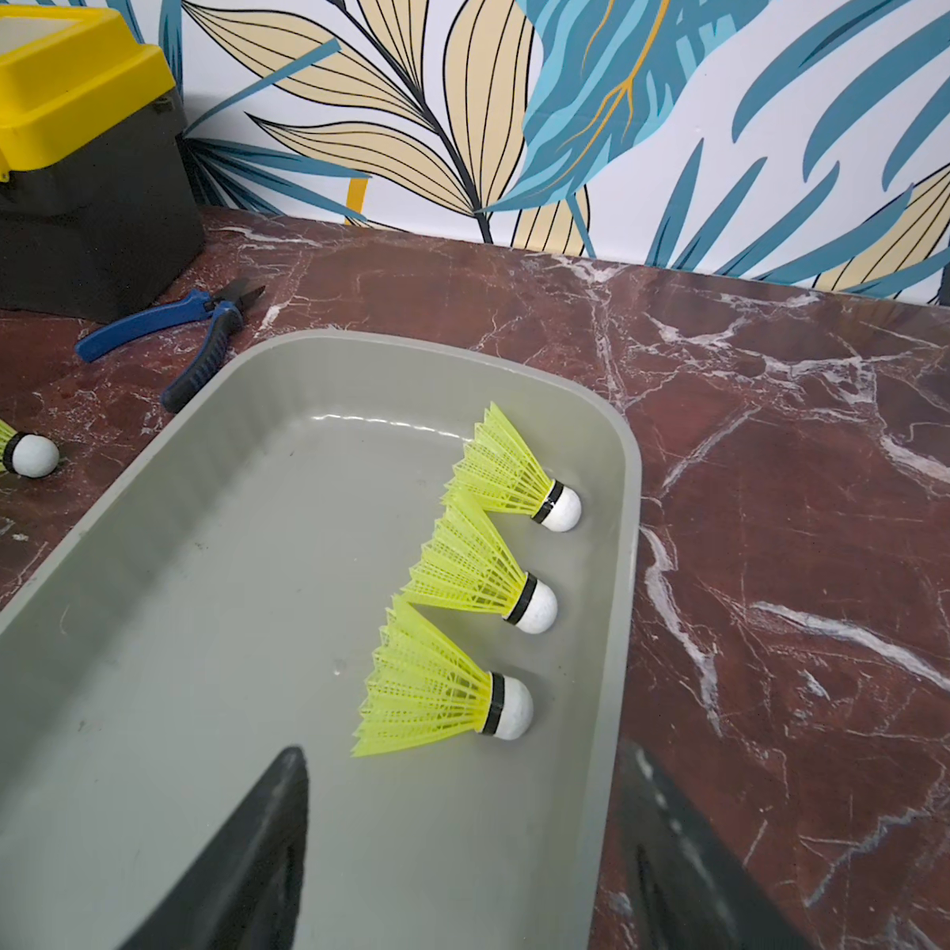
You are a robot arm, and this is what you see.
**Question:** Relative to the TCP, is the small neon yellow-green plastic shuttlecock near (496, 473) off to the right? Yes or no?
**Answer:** Yes

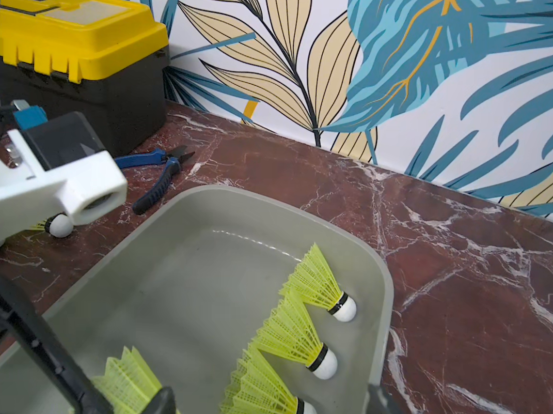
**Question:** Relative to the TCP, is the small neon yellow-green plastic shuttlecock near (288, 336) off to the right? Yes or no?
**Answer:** Yes

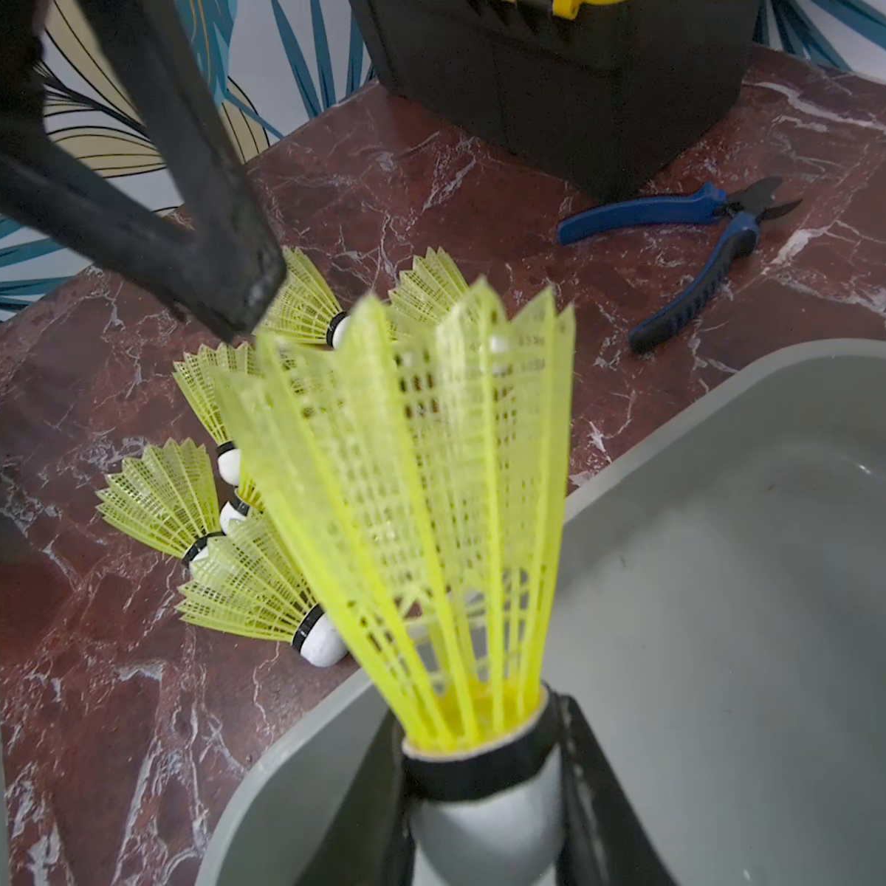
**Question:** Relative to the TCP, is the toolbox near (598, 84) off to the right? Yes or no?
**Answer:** Yes

